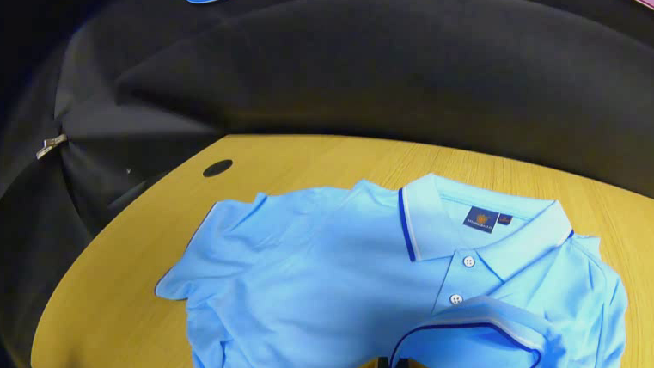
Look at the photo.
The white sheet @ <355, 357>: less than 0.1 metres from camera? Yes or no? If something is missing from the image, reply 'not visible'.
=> not visible
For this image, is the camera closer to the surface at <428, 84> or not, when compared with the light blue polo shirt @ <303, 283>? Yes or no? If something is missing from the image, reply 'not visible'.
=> No
